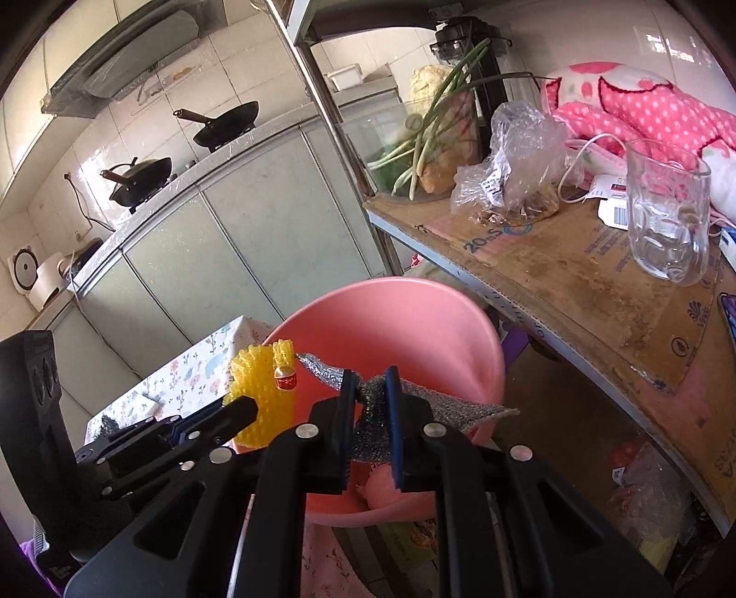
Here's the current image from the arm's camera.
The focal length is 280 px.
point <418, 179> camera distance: 37.4 centimeters
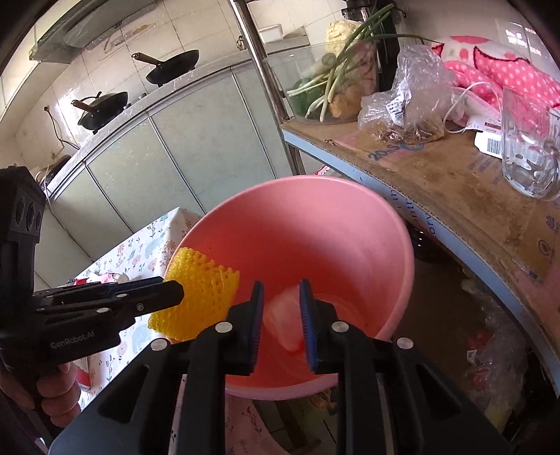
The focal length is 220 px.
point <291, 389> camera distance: 9.5 centimeters
